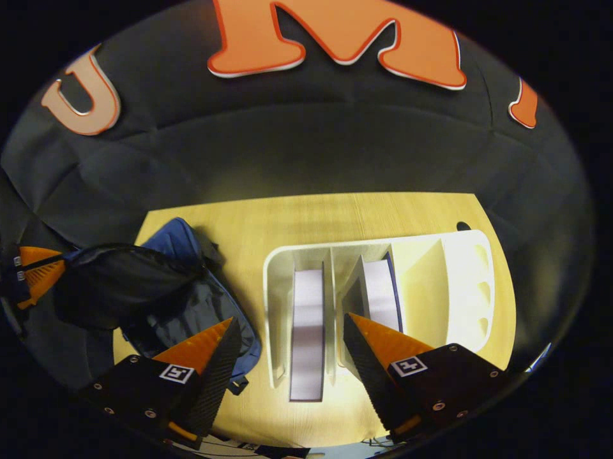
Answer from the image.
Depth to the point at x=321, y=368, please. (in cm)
14.4
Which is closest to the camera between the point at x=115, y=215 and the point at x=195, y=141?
point at x=195, y=141
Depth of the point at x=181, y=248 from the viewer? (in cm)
32.5
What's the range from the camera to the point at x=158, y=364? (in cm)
5.5
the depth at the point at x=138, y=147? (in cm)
27.6
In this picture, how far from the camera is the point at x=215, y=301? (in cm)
32.6
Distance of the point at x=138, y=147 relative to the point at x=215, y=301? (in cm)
38.6
